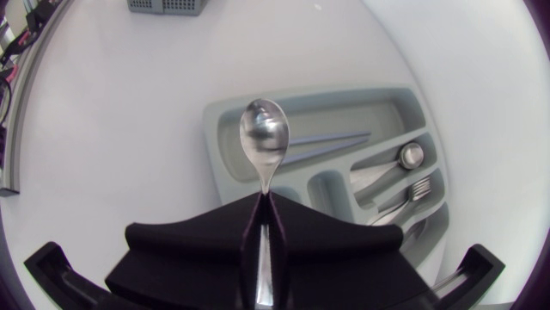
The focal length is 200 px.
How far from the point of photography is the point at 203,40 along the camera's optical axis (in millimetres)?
241

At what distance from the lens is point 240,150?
8.28 inches

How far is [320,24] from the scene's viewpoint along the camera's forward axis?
33.6cm

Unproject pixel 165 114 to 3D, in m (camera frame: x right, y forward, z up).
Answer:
(-0.114, 0.197, 0.035)

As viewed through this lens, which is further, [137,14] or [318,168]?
[137,14]

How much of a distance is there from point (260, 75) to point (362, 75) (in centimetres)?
20.4

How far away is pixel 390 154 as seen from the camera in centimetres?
27.5

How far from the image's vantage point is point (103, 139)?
0.543 ft

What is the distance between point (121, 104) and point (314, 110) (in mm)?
246

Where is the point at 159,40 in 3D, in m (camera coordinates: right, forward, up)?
(-0.156, 0.222, 0.152)

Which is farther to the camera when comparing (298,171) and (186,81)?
(186,81)

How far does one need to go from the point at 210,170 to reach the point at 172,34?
0.691 feet

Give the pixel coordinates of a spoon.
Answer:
(264,139)

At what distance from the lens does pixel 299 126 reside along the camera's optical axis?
241 millimetres

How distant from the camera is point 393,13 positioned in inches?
16.02

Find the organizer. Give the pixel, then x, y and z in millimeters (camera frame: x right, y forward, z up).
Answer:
(216,146), at (-46, 173, -2)

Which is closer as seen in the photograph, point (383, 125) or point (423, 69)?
point (383, 125)

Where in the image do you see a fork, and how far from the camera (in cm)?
(418,189), 26.2 cm

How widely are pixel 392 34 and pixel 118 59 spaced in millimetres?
684

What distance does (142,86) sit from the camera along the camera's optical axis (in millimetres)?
197
